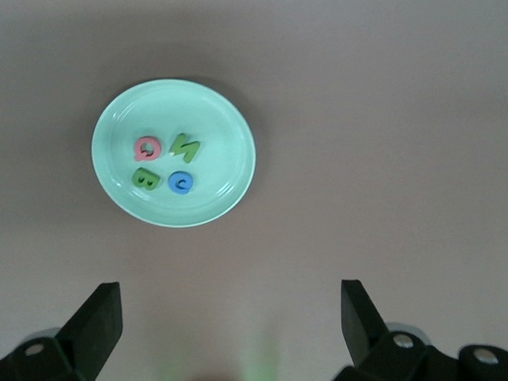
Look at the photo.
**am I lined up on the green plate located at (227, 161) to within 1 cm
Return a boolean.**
False

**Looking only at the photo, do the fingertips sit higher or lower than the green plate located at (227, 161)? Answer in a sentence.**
In the photo, the fingertips appear lower than the green plate located at (227, 161).

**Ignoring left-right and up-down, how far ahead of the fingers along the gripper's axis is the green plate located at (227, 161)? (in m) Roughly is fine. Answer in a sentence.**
The remaining forward travel before the fingers are even with the green plate located at (227, 161) is 0.32 m.

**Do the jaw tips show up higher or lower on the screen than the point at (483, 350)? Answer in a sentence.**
In the picture, the jaw tips appear higher than the point at (483, 350).

